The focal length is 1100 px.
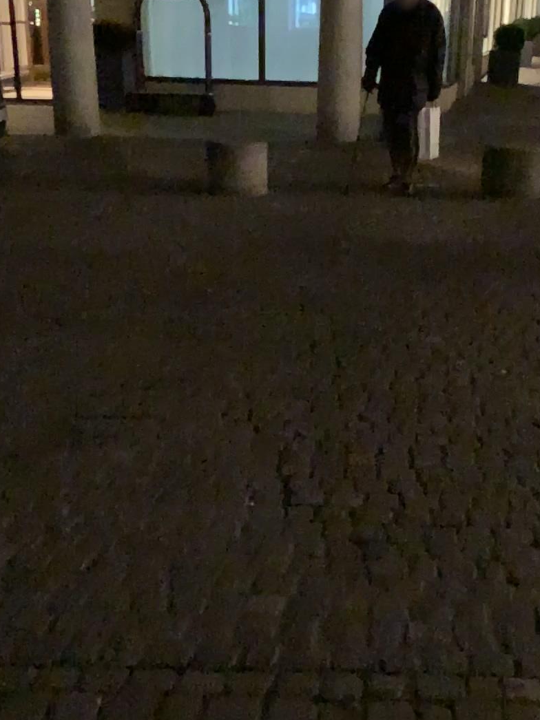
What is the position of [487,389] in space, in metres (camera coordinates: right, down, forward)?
(0.80, 0.11, 4.03)

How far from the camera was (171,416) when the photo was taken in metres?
3.74

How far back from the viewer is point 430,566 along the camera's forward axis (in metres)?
2.68

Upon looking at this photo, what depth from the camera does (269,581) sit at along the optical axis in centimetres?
260

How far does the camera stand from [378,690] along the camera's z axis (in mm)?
2150

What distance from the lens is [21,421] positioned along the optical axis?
12.1 feet

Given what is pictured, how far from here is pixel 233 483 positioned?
3.18 metres

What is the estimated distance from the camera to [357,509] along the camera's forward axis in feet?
9.86

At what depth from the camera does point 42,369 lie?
425 centimetres

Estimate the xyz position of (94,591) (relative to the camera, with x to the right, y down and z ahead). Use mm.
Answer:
(-408, 538, 2549)

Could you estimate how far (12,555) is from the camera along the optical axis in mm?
2729
